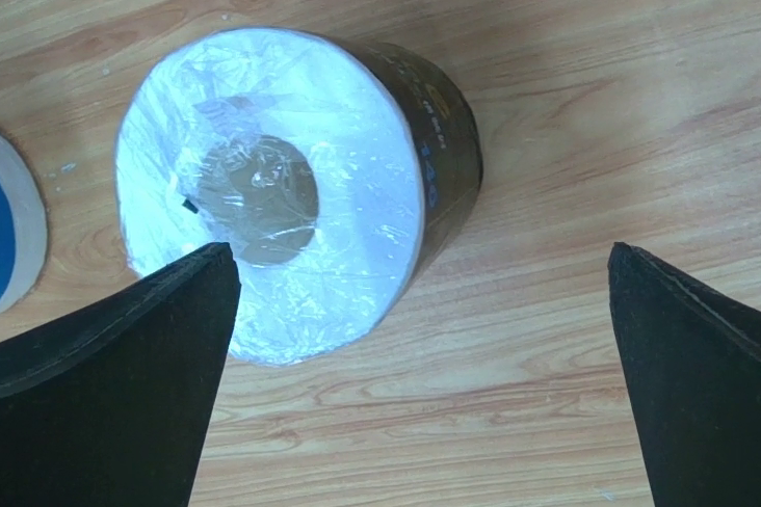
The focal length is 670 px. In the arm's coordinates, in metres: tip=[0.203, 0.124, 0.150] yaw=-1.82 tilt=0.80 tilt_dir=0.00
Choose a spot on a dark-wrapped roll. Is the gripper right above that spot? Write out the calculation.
Dark-wrapped roll: at (281, 187)
Going straight down, the gripper lands at: (503, 188)
Offset right in the picture ≈ -0.048 m
Offset up in the picture ≈ 0.013 m
Picture right, in the arm's axes = (cos(yaw), sin(yaw)) = (cos(-1.82), sin(-1.82)) = (-0.247, -0.969)
Picture up, in the arm's axes = (-sin(yaw), cos(yaw)) = (0.969, -0.247)
Move = offset right × picture right + offset up × picture up = -0.048 × (-0.247, -0.969) + 0.013 × (0.969, -0.247) = (0.024, 0.043) m
Goal = tip + move = (0.203, 0.124) + (0.024, 0.043) = (0.227, 0.167) m
Length of the move = √(0.024² + 0.043²) = 0.049 m
Lined up (within 0.02 m)? 0.049 ≥ 0.02, so no
